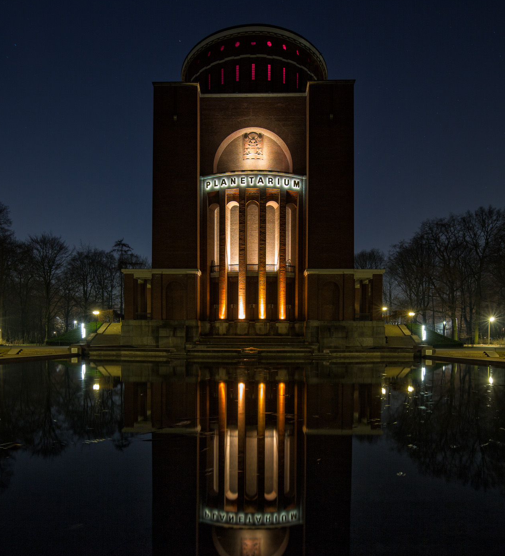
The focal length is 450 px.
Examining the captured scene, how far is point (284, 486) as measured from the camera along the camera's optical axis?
639 centimetres

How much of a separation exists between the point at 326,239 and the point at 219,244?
8657 millimetres

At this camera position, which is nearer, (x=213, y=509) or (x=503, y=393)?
(x=213, y=509)

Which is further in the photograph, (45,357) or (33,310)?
(33,310)

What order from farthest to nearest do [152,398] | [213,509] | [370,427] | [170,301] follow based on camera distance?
[170,301]
[152,398]
[370,427]
[213,509]

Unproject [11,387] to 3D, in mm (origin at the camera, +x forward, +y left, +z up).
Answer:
(15861, 8427, -3825)

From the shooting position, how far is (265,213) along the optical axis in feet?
114

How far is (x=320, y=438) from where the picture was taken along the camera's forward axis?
9.01 m

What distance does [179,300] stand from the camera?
1332 inches

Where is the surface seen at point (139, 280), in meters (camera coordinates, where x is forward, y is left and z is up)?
(35.09, 8.78, -0.19)

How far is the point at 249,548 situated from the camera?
185 inches

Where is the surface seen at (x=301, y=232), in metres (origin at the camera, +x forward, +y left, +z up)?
(36.76, -4.02, 3.74)

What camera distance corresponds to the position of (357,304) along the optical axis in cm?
3545

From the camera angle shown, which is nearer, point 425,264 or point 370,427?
point 370,427

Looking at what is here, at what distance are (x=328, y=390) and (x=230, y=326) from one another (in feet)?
61.0

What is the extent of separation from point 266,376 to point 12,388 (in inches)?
375

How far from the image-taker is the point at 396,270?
6939 cm

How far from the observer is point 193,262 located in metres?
34.4

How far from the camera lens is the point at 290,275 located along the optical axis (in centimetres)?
3602

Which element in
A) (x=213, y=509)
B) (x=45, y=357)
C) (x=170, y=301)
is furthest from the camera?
(x=170, y=301)

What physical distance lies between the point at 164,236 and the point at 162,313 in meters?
5.94

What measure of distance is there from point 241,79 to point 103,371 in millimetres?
30243

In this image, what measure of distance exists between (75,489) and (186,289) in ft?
90.6
